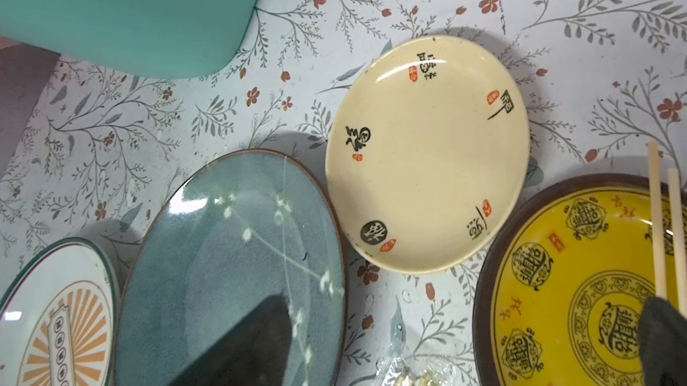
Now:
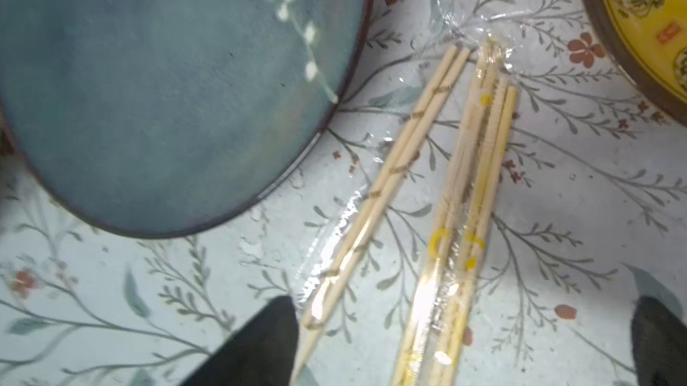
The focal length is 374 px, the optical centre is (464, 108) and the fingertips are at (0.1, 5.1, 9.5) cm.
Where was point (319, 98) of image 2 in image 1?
out of view
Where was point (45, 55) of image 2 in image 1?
[147, 342]
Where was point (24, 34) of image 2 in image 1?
[138, 327]
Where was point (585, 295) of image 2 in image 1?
out of view
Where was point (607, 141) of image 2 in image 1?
out of view
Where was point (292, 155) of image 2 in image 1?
out of view
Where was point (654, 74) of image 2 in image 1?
out of view
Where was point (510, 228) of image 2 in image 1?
out of view
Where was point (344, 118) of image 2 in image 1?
out of view
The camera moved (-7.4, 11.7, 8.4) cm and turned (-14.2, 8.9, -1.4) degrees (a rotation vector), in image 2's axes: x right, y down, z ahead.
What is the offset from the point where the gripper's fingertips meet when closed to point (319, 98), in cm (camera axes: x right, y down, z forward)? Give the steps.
In image 1: out of view, so can't triangulate
Estimated depth ≈ 15.5 cm
Right of the camera = (x - centre x) * depth / focal length = (319 - 464) * 15.5 / 374 = -6.0 cm
Down from the camera = (y - centre y) * depth / focal length = (98 - 108) * 15.5 / 374 = -0.4 cm
From the fingertips = (right, down, depth) - fingertips = (-6.0, -0.4, 15.5) - (0.1, 5.1, 9.5) = (-6.1, -5.5, 6.0) cm
Would closing now pinch that exact spot? no
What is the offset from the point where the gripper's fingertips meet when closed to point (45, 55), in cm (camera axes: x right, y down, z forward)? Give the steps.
In image 1: (147, 342)
Lens distortion: small, but non-square pixels can throw off triangulation
Estimated depth ≈ 19.3 cm
Right of the camera ≈ -21.7 cm
Down from the camera ≈ -2.6 cm
From the fingertips = (right, down, depth) - fingertips = (-21.7, -2.6, 19.3) - (0.1, 5.1, 9.5) = (-21.8, -7.7, 9.8) cm
Would closing now pinch that exact spot? no
